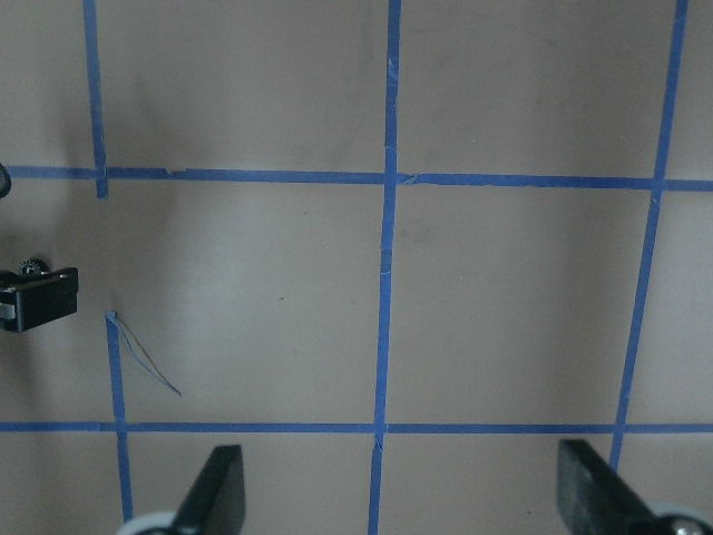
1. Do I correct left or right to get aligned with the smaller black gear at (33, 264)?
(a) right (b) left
b
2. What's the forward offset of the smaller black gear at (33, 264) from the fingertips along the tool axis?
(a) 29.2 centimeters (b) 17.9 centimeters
a
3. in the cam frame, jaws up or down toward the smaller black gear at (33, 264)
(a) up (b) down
a
